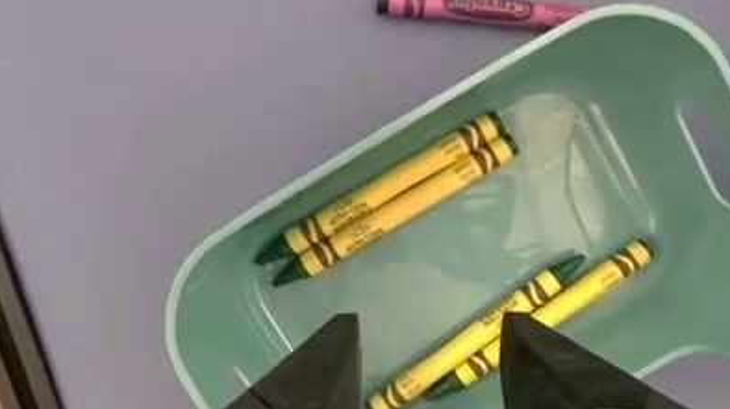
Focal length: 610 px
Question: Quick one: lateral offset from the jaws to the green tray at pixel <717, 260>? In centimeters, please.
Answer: The TCP must translate sideways to align with the green tray at pixel <717, 260>, by 9.2 cm to the right.

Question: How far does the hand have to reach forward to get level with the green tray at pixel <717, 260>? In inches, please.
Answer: The forward offset of the green tray at pixel <717, 260> from the gripper's fingertips along the gripper's axis is 2.9 in.

